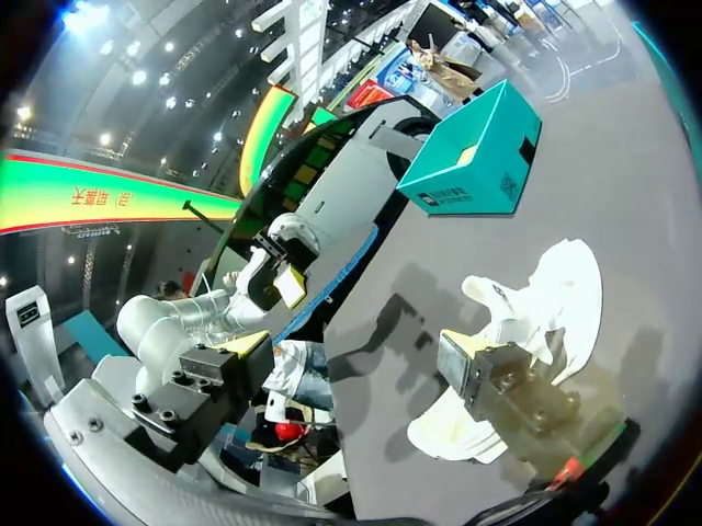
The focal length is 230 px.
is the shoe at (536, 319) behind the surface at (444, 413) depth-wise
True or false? false
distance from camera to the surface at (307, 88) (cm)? around 545.0 centimetres
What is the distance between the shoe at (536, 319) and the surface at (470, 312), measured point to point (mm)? around 214 millimetres
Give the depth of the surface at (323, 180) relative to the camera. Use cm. around 246.8 centimetres
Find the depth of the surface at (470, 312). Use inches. around 13.9 inches
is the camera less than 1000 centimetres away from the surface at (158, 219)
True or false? true
